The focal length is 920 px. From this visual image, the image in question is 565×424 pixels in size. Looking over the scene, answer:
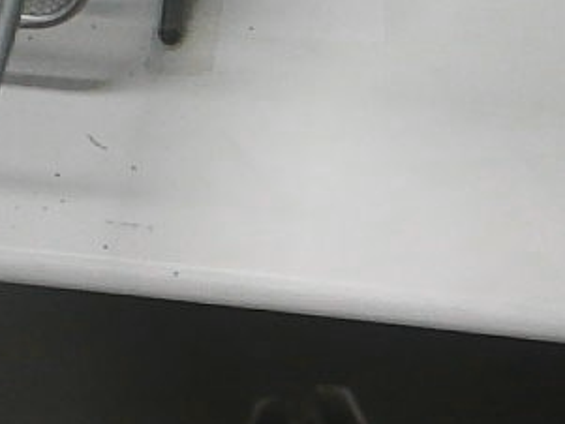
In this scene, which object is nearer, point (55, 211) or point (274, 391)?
point (55, 211)

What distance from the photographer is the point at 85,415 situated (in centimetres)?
106.0

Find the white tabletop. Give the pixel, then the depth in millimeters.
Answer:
[545, 68], 404 millimeters

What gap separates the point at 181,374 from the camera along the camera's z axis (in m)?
1.067

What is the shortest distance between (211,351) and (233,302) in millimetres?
656

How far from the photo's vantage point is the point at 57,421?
1060mm

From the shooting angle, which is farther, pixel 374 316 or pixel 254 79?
pixel 254 79

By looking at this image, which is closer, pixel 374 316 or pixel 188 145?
pixel 374 316

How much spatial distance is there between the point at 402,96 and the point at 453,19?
4.7 centimetres

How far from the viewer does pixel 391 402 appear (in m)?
1.012

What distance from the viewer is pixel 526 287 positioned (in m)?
0.362

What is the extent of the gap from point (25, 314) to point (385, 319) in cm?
76.5

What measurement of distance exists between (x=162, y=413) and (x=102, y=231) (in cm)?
71.2

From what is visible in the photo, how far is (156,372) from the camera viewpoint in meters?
1.071

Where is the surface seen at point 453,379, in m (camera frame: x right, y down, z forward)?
(0.180, 0.177, 0.969)

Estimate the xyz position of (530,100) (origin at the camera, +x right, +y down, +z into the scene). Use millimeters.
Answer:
(107, -48, 397)

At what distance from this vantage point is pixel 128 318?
3.356 ft

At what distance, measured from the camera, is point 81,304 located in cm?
102.5
